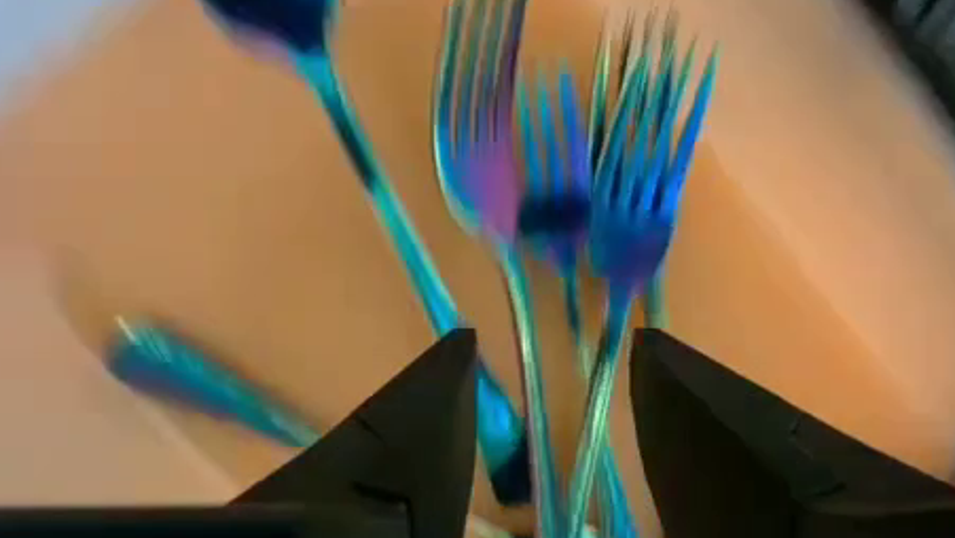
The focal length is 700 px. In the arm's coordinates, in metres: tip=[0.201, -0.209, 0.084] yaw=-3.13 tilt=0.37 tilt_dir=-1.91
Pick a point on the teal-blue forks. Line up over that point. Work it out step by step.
Teal-blue forks: pixel (551, 147)
Where the gripper would land: (503, 315)
Gap right in the image ≈ 0.012 m
Gap up in the image ≈ 0.045 m
Image right, in the arm's axes = (cos(yaw), sin(yaw)) = (cos(-3.13), sin(-3.13)) = (-1.000, -0.012)
Image up, in the arm's axes = (-sin(yaw), cos(yaw)) = (0.012, -1.000)
Move = gap right × image right + gap up × image up = 0.012 × (-1.000, -0.012) + 0.045 × (0.012, -1.000) = (-0.011, -0.045) m
Target = tip + move = (0.201, -0.209) + (-0.011, -0.045) = (0.190, -0.254) m
Distance to move = √((-0.011)² + (-0.045)²) = 0.046 m
Already lined up (within 0.02 m)? 0.046 ≥ 0.02, so no
